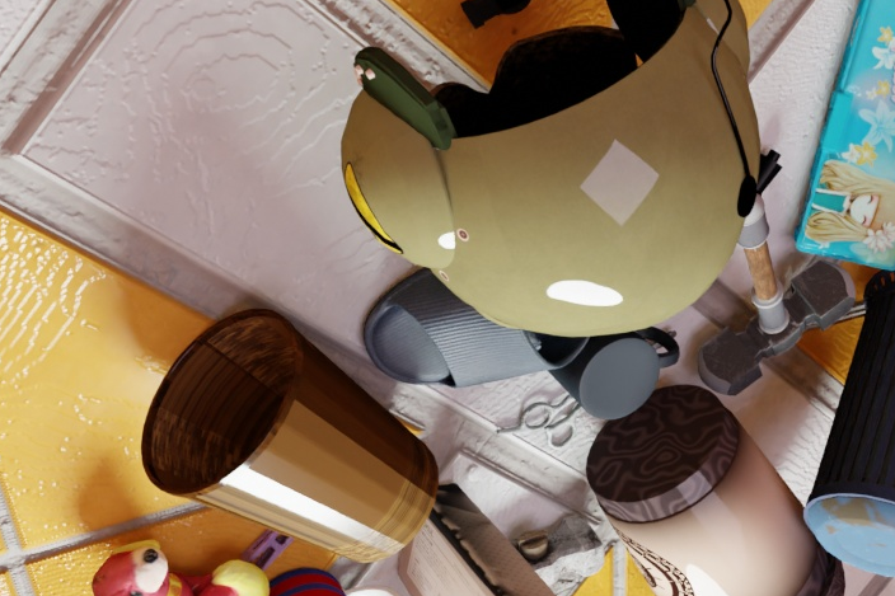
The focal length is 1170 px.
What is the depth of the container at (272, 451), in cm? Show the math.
Edges: (156, 391), (438, 493)
Physical size across the view ≈ 20.6 cm
Size in pixels = √((438 - 156)² + (493 - 391)²) = 300 px
Depth = focal length · physical size / size in pixels = 1170 · 20.6 / 300 = 80.3 cm
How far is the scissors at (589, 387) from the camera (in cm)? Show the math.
Edges: (500, 430), (674, 335)
Physical size across the view ≈ 16.4 cm
Size in pixels = √((674 - 500)² + (430 - 335)²) = 198 px
Depth = focal length · physical size / size in pixels = 1170 · 16.4 / 198 = 96.9 cm
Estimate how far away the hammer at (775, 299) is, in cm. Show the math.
Edges: (831, 261), (719, 394)
Physical size across the view ≈ 13.1 cm
Size in pixels = √((831 - 719)² + (394 - 261)²) = 174 px
Depth = focal length · physical size / size in pixels = 1170 · 13.1 / 174 = 88.1 cm
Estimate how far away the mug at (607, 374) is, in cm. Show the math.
Edges: (581, 408), (673, 333)
Physical size across the view ≈ 9.4 cm
Size in pixels = √((673 - 581)² + (408 - 333)²) = 119 px
Depth = focal length · physical size / size in pixels = 1170 · 9.4 / 119 = 92.4 cm
